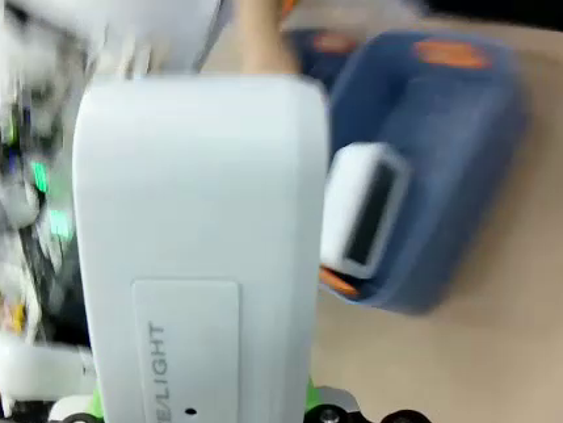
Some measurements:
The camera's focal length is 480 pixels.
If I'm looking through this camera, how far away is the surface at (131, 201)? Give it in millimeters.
81 millimeters
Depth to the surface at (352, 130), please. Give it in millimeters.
549 millimeters
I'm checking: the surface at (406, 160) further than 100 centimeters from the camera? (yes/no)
no
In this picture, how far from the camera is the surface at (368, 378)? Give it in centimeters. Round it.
48 centimeters
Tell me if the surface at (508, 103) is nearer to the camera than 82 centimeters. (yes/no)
yes
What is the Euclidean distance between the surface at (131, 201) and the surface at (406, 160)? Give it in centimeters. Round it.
50 centimeters
